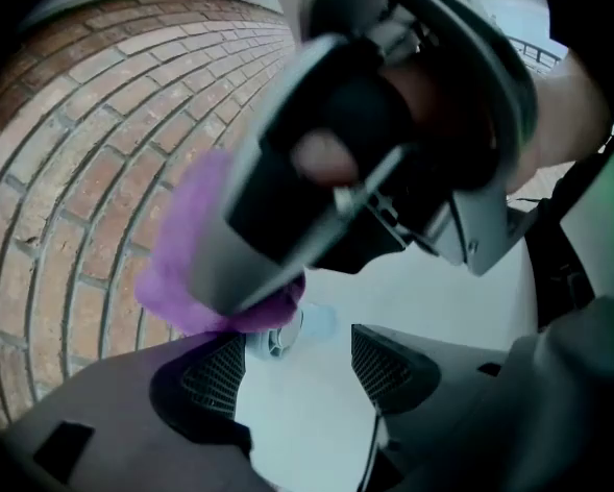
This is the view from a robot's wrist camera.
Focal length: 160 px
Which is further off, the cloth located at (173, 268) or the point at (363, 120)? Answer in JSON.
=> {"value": "cloth located at (173, 268)"}
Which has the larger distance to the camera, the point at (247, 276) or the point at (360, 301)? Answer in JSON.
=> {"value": "point at (360, 301)"}
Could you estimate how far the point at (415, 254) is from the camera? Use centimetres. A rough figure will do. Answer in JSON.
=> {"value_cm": 24}
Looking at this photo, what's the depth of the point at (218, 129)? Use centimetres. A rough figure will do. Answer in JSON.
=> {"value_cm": 32}
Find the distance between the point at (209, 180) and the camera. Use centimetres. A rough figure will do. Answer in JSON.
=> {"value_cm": 9}
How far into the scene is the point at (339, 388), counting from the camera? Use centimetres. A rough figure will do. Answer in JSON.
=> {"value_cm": 20}
